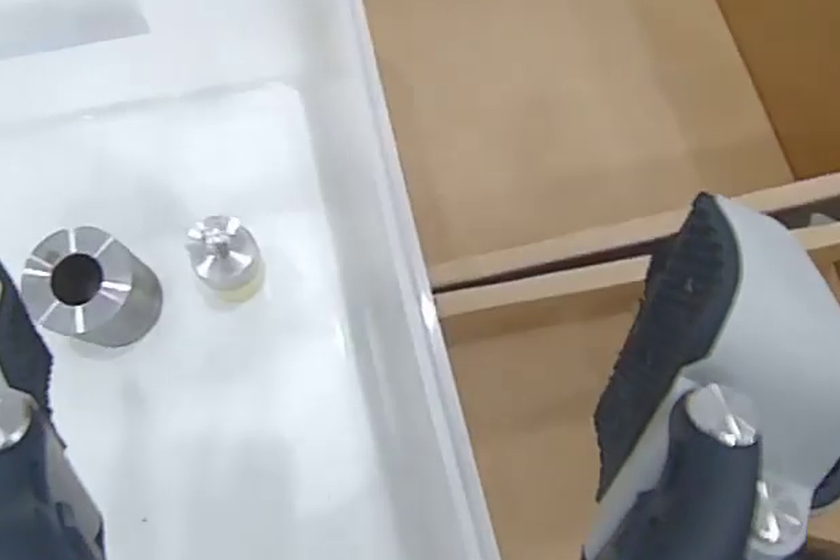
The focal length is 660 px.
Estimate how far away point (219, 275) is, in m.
0.233
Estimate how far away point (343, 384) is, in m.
0.269
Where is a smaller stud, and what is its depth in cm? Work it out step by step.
Pixel: (224, 256)
Edges: (195, 272), (255, 243)
Apparent span = sqrt((255 - 195)^2 + (272 - 243)^2) = 67 px
True span ≈ 2.3 cm
Depth = focal length * true span / apparent span = 660 * 2.3 / 67 = 22.7 cm
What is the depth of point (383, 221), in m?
0.189
